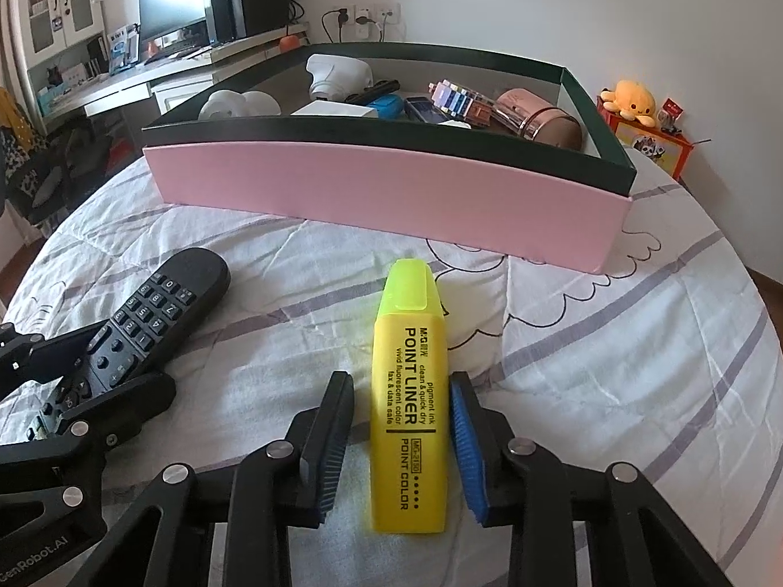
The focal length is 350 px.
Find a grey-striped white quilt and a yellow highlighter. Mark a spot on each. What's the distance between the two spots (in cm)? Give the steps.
Grey-striped white quilt: pixel (654, 363), depth ≈ 11.6 cm
Yellow highlighter: pixel (408, 421), depth ≈ 10.0 cm
Offset across the image ≈ 10.3 cm
Depth offset = 11.6 − 10.0 = 1.6 cm
Total distance = √(offset across the image² + depth offset²) = √(10.3² + 1.6²) = 10.4 cm
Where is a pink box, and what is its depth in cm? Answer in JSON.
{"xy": [558, 221], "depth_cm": 14.0}
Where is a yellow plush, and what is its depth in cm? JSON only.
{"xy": [628, 100], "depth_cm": 76.2}
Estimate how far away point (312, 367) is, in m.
0.123
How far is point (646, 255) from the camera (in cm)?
16.0
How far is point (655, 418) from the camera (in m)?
0.101
